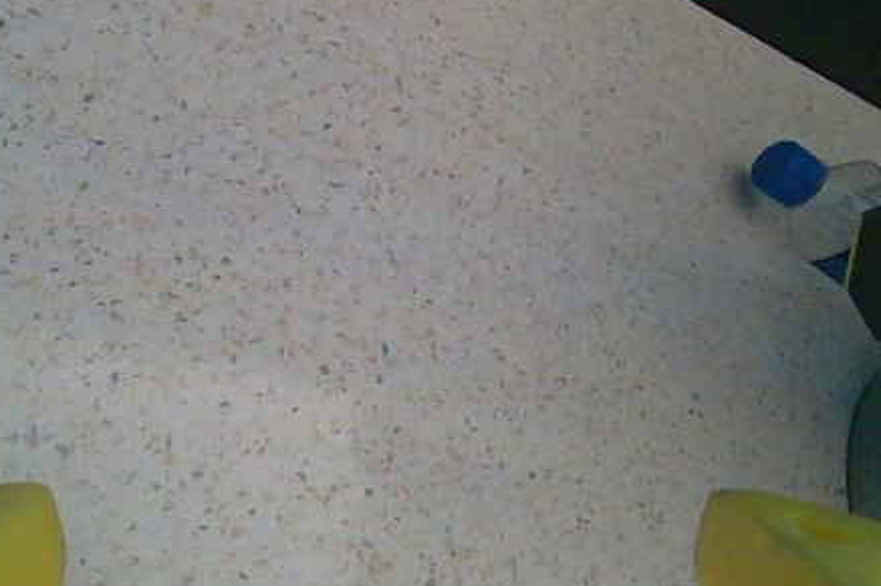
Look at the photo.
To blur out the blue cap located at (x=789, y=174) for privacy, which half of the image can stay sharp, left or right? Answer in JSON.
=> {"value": "left"}
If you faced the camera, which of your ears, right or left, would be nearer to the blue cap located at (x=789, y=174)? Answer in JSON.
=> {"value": "left"}
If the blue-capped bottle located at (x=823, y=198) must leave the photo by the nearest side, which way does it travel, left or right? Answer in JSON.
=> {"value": "right"}
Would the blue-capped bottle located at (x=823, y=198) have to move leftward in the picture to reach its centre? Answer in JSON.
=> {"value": "yes"}
